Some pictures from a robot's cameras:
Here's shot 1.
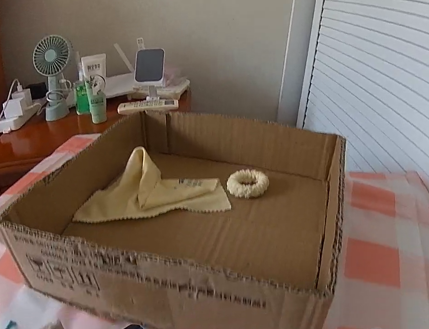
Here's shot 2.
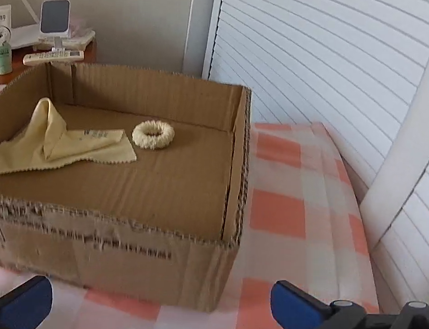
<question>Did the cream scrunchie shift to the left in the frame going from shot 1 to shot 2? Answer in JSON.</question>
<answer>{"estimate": "yes"}</answer>
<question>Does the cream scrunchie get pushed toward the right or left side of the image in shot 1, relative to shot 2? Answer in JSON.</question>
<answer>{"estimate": "right"}</answer>
